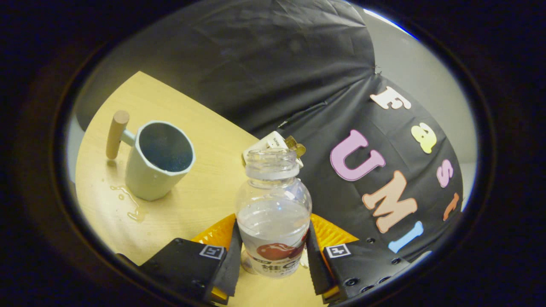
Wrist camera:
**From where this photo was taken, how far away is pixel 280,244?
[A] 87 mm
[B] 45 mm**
A

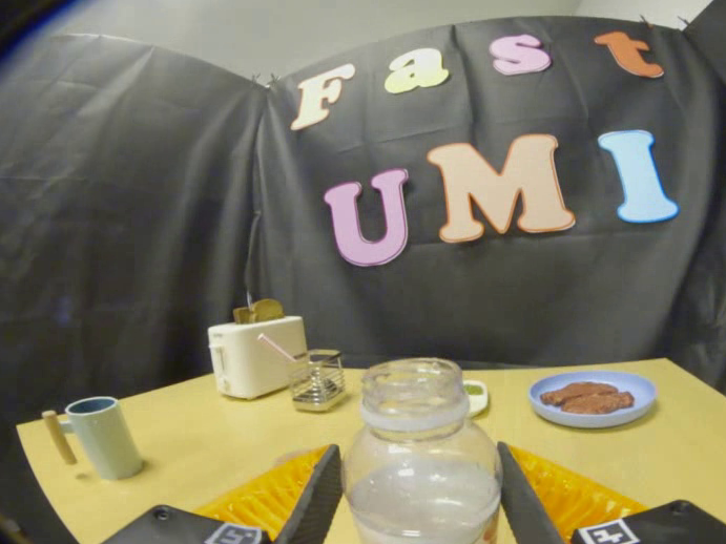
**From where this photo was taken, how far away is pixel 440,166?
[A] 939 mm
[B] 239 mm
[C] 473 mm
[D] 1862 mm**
A

